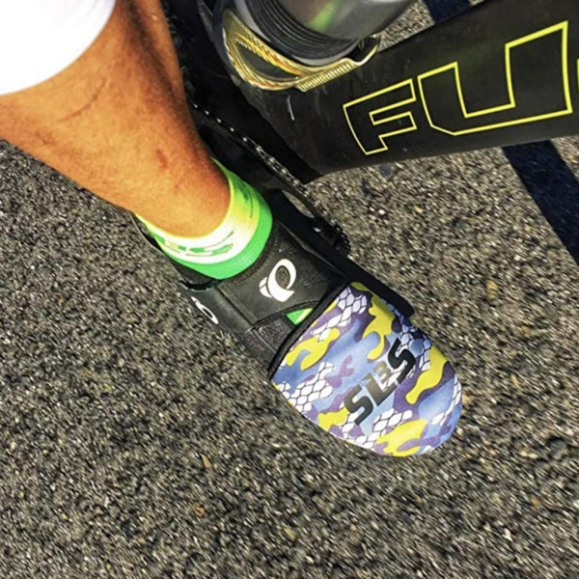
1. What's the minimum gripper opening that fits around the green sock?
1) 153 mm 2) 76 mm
2) 76 mm
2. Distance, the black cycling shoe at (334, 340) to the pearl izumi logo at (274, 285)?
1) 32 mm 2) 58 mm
2) 58 mm
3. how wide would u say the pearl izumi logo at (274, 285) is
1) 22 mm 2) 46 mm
1) 22 mm
